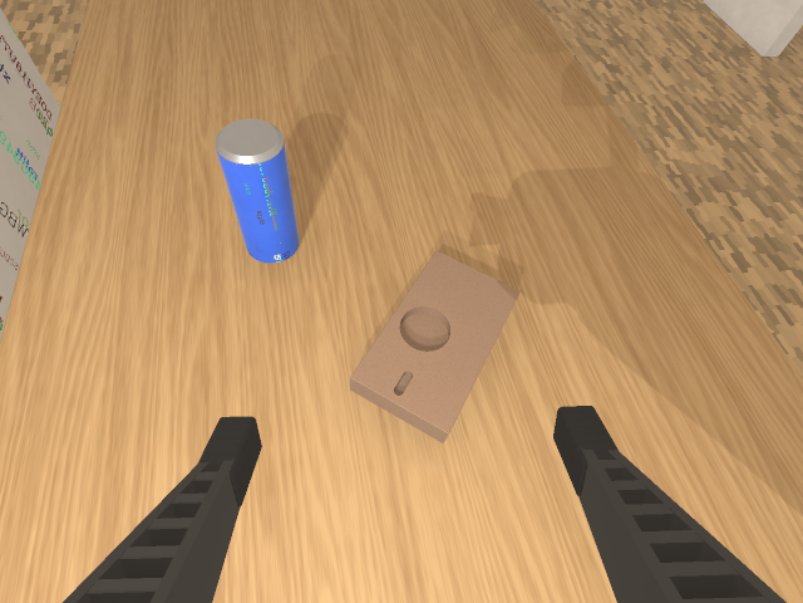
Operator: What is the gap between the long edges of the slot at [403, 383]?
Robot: 0.8 centimeters
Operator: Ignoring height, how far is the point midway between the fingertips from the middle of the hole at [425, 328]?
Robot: 17.3 centimeters
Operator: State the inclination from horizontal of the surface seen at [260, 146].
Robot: 1 degree
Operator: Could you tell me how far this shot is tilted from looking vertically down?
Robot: 33 degrees
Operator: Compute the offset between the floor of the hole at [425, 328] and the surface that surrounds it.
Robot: 1.2 centimeters
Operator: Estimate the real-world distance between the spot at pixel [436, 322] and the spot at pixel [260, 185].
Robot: 19.2 centimeters
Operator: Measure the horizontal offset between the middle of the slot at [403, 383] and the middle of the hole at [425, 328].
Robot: 5.6 centimeters
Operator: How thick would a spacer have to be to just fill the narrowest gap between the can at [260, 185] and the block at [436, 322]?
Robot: 12.5 centimeters
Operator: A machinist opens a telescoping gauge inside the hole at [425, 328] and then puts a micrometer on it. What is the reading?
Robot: 4.5 centimeters
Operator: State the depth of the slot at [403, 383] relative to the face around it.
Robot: 0.7 centimeters
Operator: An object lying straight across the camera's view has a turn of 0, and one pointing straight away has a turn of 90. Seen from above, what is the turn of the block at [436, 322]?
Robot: 61 degrees
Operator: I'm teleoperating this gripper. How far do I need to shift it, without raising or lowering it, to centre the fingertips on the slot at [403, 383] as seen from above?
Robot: 11.8 centimeters
